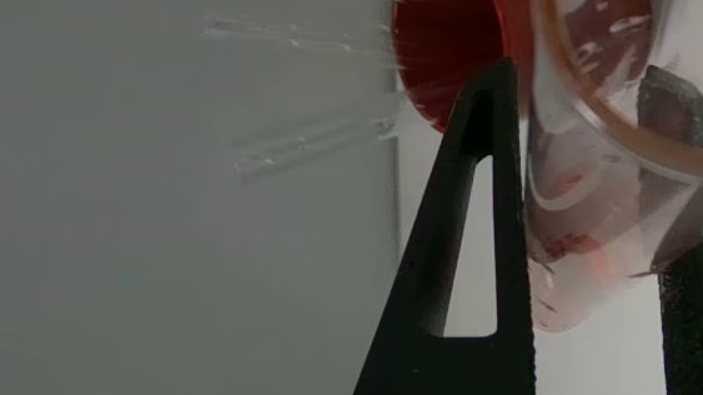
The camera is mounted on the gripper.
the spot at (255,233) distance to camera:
53.6 cm
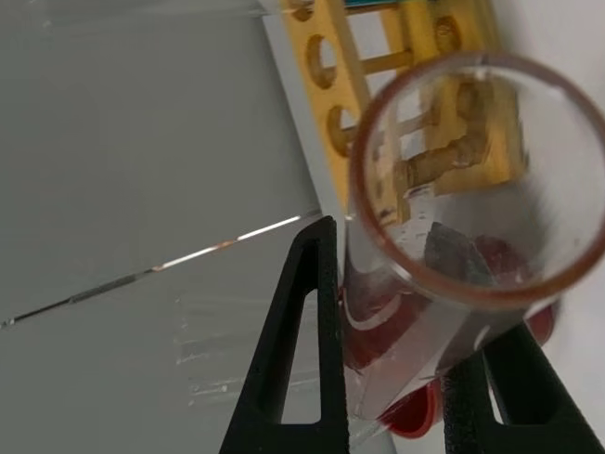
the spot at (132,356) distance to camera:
42.1 cm
